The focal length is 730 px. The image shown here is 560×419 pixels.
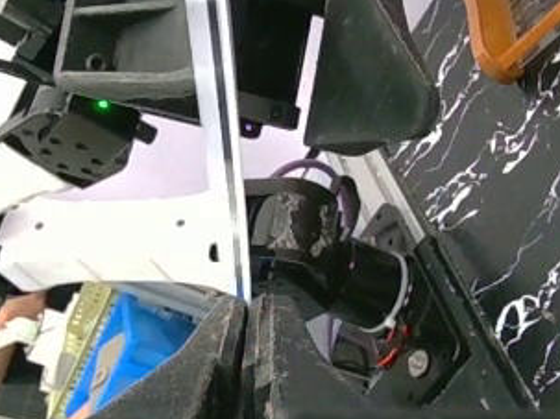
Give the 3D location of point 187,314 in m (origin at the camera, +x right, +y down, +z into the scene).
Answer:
(-0.115, 0.131, 0.905)

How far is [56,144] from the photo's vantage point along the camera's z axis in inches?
14.96

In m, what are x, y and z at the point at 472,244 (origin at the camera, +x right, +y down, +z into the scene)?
(0.134, 0.025, 0.504)

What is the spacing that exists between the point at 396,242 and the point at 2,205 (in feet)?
0.974

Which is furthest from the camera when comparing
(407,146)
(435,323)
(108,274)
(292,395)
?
(407,146)

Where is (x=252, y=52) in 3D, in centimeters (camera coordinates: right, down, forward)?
(-1.0, -5.8, 27.3)

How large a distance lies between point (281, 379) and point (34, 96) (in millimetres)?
332

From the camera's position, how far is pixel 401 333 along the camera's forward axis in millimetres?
525

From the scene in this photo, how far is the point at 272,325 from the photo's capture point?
123 millimetres

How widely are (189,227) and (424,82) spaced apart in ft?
1.046

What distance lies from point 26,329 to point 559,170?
3.987 feet

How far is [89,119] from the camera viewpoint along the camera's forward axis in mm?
358

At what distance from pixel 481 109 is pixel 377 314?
179mm

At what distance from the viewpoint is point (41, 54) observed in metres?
0.339

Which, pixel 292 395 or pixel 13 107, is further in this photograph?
pixel 13 107

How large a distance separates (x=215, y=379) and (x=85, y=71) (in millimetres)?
156

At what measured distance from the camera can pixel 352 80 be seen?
9.57 inches

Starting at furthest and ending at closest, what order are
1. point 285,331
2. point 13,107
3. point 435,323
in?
point 435,323, point 13,107, point 285,331

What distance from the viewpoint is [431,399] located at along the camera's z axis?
0.480 meters

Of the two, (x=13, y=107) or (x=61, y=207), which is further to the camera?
(x=61, y=207)

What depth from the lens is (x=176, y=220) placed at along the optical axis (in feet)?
1.679

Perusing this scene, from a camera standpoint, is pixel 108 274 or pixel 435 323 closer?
pixel 435 323

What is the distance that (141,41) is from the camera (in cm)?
21.8
